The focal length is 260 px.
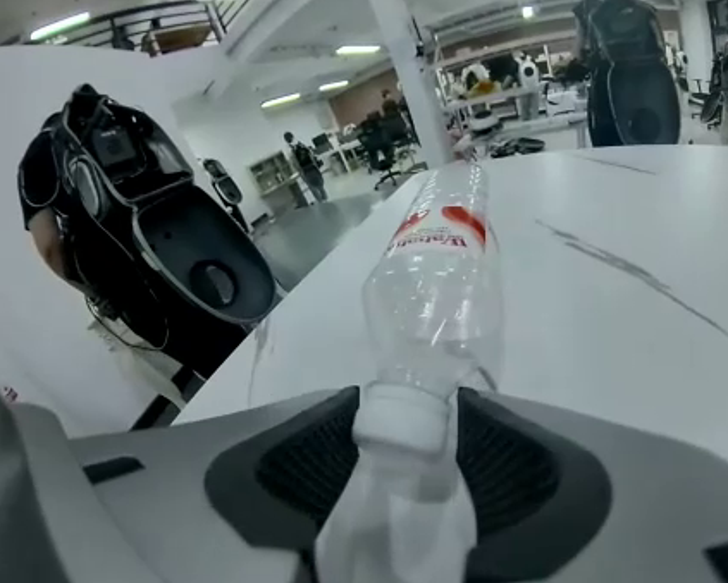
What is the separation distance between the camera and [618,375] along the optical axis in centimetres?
8.1

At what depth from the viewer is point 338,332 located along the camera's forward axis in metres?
0.193

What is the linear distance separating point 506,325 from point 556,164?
0.886 feet

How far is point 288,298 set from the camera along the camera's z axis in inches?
10.44

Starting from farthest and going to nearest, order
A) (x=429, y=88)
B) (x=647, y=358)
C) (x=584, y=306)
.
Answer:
(x=429, y=88) > (x=584, y=306) > (x=647, y=358)

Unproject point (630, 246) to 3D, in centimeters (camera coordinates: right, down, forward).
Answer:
(17.7, -2.6, 11.9)

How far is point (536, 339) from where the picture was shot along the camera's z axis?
116 millimetres

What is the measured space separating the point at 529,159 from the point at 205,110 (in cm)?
508.8

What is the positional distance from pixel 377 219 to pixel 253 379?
0.235m

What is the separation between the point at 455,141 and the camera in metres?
2.437

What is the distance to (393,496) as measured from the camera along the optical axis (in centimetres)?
9.6

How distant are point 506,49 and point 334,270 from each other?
2.620m

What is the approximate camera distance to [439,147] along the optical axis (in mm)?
2179

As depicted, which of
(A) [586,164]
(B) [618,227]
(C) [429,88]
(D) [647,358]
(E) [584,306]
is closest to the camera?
(D) [647,358]

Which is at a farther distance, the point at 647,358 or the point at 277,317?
the point at 277,317

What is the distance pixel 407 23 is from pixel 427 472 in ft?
9.178

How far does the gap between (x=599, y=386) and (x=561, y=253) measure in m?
0.101

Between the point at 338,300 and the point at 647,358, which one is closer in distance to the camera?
the point at 647,358

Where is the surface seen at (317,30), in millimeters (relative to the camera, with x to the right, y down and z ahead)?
(-832, -3639, 2701)

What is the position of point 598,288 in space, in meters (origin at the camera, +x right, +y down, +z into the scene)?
(0.134, 0.001, 0.115)

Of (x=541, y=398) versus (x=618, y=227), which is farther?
(x=618, y=227)

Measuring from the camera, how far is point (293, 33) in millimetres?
2559

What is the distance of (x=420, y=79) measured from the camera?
72.14 inches
